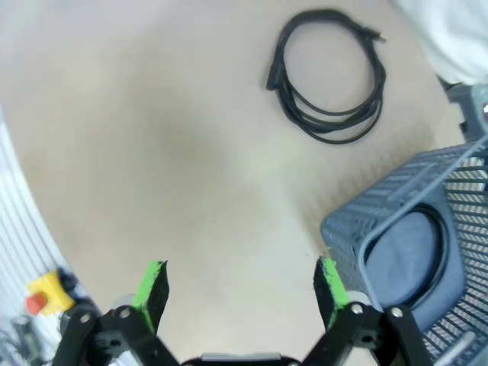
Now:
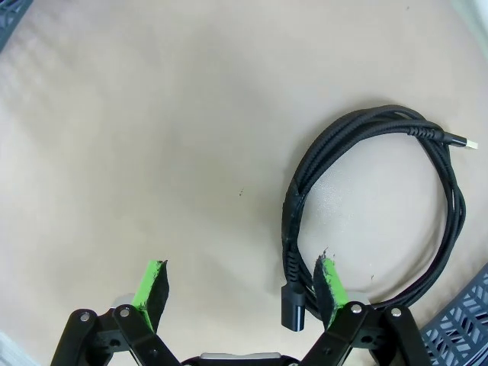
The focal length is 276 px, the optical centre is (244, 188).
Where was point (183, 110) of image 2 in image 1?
out of view
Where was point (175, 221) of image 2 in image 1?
[221, 29]
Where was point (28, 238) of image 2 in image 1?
[114, 24]
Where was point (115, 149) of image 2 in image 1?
out of view
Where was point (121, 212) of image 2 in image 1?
[193, 18]
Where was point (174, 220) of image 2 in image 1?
[221, 28]
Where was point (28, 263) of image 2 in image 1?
[99, 40]
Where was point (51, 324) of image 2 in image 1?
[74, 94]
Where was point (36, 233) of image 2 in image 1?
[124, 21]
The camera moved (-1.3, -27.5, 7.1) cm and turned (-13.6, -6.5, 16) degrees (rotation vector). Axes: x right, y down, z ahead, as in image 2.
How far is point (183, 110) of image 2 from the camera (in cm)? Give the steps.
In image 1: out of view, so can't triangulate
Depth by eye ≈ 16.2 cm
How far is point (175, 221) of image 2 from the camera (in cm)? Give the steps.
In image 1: (221, 29)
Lens distortion: too large to triangulate
Depth by eye ≈ 18.3 cm
